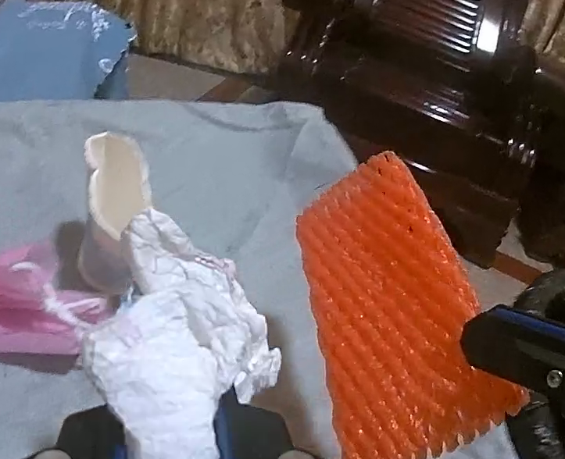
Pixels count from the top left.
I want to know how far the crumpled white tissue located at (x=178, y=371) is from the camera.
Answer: 0.09 m
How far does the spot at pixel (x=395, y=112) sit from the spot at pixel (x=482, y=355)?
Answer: 1.17 m
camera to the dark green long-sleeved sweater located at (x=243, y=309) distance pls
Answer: not in frame
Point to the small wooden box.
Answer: no small wooden box visible
